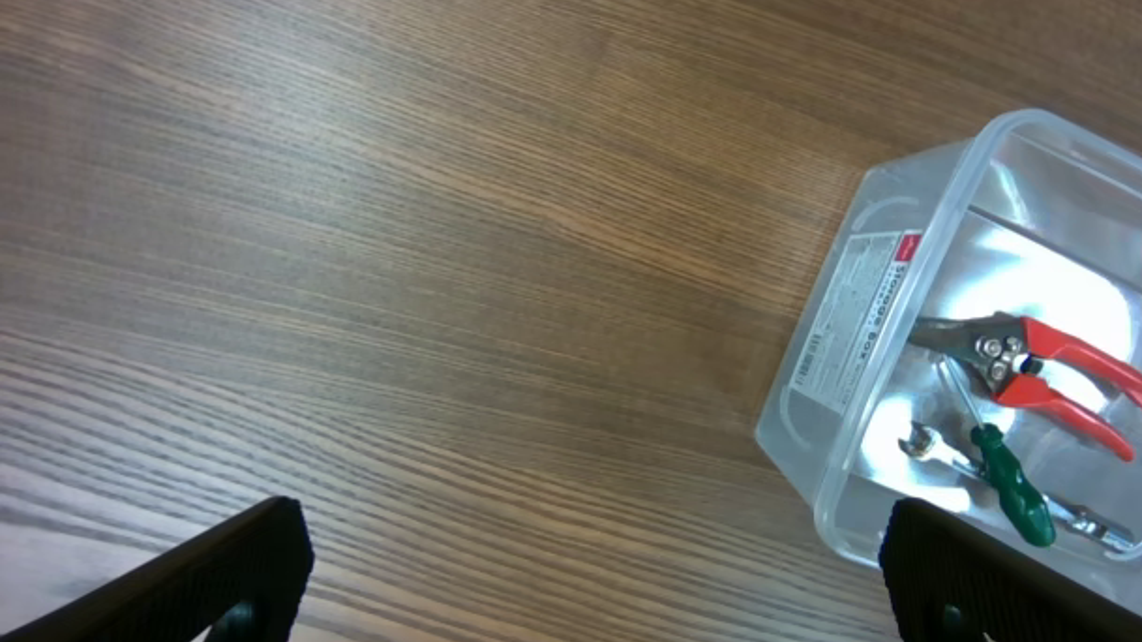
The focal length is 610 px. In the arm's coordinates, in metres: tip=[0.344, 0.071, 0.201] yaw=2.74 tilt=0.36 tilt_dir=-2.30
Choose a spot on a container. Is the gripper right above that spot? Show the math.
Container: at (1022, 222)
Spot straight below the gripper: (549, 327)
Offset right in the image ≈ 0.263 m
Offset up in the image ≈ 0.056 m
Image right, in the arm's axes = (cos(yaw), sin(yaw)) = (cos(2.74), sin(2.74)) = (-0.920, 0.391)
Image up, in the arm's axes = (-sin(yaw), cos(yaw)) = (-0.391, -0.920)
Move = offset right * image right + offset up * image up = 0.263 * (-0.920, 0.391) + 0.056 * (-0.391, -0.920) = (-0.264, 0.051) m
Target = tip + move = (0.344, 0.071) + (-0.264, 0.051) = (0.080, 0.122) m
Length of the move = sqrt((-0.264)^2 + 0.051^2) = 0.269 m
Lined up (within 0.02 m)? 0.269 >= 0.02, so no
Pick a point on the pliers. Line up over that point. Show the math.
Pliers: at (1002, 344)
Spot straight below the gripper: (549, 327)
Offset right in the image ≈ 0.248 m
Offset up in the image ≈ -0.010 m
Image right, in the arm's axes = (cos(yaw), sin(yaw)) = (cos(2.74), sin(2.74)) = (-0.920, 0.391)
Image up, in the arm's axes = (-sin(yaw), cos(yaw)) = (-0.391, -0.920)
Move = offset right * image right + offset up * image up = 0.248 * (-0.920, 0.391) + (-0.010) * (-0.391, -0.920) = (-0.224, 0.106) m
Target = tip + move = (0.344, 0.071) + (-0.224, 0.106) = (0.120, 0.177) m
Length of the move = sqrt((-0.224)^2 + 0.106^2) = 0.248 m
Lined up before the move (within 0.02 m)? 0.248 >= 0.02, so no
